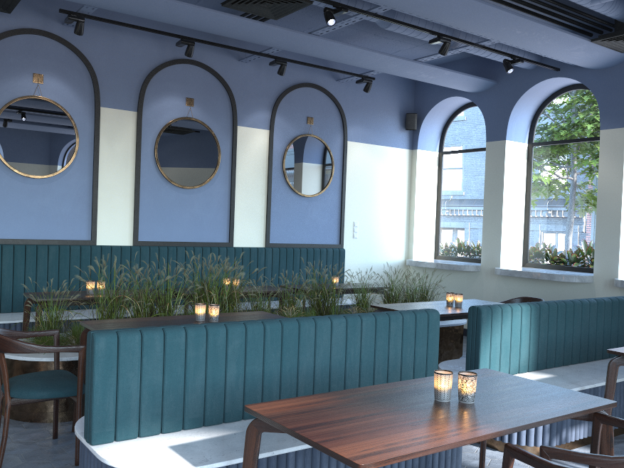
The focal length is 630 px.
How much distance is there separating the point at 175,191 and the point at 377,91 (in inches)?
139

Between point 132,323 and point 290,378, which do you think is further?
point 132,323

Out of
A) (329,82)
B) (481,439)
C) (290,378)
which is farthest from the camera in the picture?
(329,82)

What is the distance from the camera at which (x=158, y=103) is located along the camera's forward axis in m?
7.33

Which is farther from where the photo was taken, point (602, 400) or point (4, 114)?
point (4, 114)

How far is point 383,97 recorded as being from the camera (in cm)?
937

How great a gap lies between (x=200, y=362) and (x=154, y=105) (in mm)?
4920

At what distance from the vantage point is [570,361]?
4923 mm

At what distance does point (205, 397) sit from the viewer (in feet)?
10.1

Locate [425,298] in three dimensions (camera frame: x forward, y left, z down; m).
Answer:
(7.15, -1.29, 0.73)

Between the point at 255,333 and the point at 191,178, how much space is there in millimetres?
4663

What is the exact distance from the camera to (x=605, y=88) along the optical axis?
23.9ft

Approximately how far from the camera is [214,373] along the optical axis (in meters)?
3.10

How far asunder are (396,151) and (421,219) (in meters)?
1.13

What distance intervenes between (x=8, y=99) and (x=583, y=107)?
6723 millimetres

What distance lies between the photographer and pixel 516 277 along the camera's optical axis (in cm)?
818

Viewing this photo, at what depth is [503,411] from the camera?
98.4 inches

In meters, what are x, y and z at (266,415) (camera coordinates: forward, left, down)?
(2.32, 0.17, 0.67)

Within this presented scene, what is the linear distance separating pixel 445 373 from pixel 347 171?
257 inches

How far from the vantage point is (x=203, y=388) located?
3.07m

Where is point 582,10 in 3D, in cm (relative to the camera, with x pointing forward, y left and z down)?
(691, -293, -242)

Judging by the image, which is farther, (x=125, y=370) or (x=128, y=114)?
(x=128, y=114)

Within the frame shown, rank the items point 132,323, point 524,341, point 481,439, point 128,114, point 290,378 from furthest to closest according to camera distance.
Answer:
point 128,114
point 524,341
point 132,323
point 290,378
point 481,439
